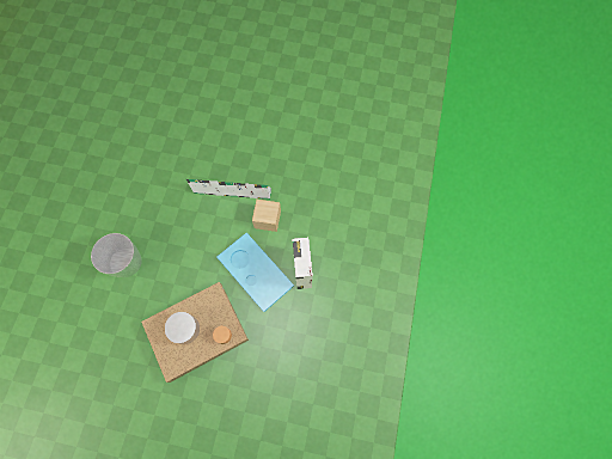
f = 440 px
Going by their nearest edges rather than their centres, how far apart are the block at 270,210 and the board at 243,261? 1.8 centimetres
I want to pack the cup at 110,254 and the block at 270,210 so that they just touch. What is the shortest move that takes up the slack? 22.1 centimetres
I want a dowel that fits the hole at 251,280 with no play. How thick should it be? 2.2 centimetres
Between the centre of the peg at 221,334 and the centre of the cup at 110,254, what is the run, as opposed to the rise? 25.0 centimetres
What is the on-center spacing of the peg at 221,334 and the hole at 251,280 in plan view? 11.5 centimetres
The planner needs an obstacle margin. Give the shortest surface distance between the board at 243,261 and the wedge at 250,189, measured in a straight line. 7.9 centimetres
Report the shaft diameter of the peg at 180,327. 5.3 centimetres
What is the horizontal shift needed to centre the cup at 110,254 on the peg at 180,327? 18.9 centimetres
